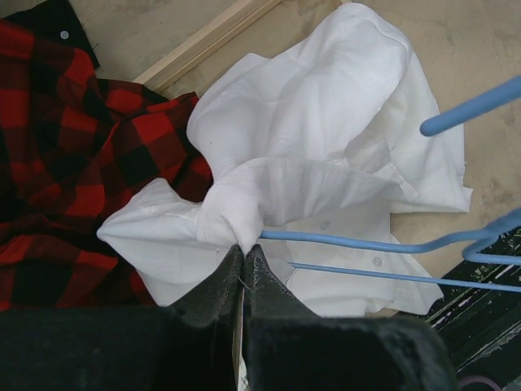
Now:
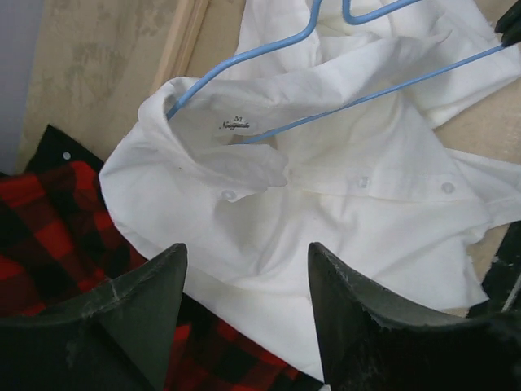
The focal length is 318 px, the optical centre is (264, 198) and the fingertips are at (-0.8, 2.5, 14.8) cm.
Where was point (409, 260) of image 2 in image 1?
[323, 300]
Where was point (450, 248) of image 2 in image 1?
[355, 307]
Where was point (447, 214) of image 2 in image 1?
[367, 280]
